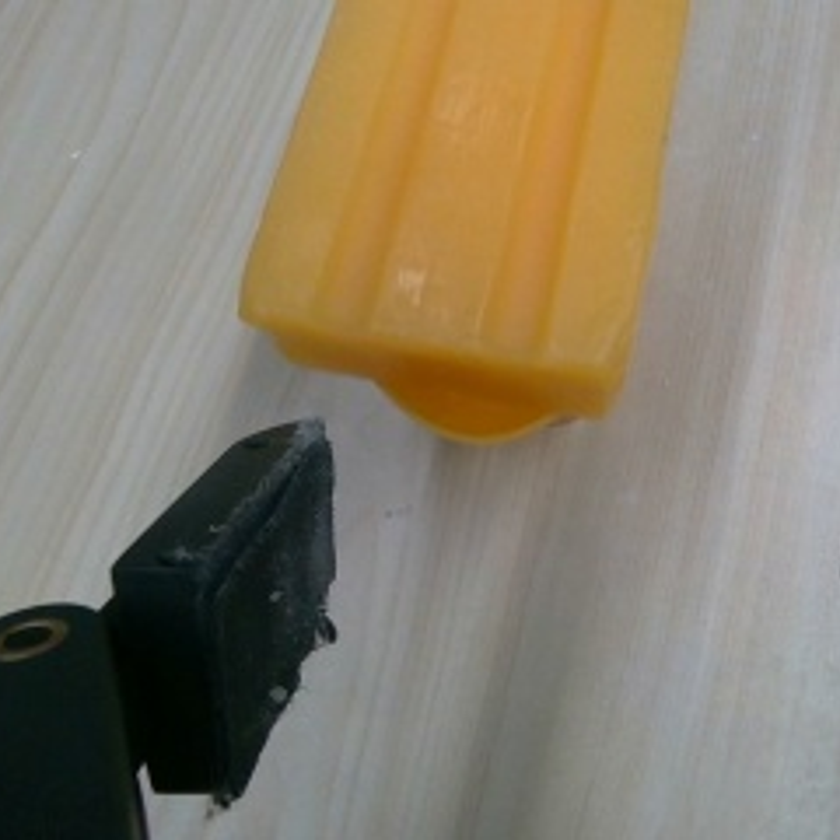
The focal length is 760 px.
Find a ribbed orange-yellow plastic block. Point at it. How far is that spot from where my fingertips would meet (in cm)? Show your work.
Where the fingertips would meet: at (590, 470), depth ≈ 11.4 cm
Ribbed orange-yellow plastic block: at (456, 243), depth ≈ 13.4 cm
Ahead = object depth − fingertip depth = 13.4 − 11.4 = 2.0 cm
Right of the fingertips ≈ -2.2 cm
Down from the fingertips ≈ -3.9 cm
Total distance = √(ahead² + right² + down²) = √(2.0² + (-2.2)² + (-3.9)²) = 4.9 cm
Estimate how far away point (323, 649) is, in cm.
19.9
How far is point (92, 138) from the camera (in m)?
0.253
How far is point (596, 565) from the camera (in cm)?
20.2
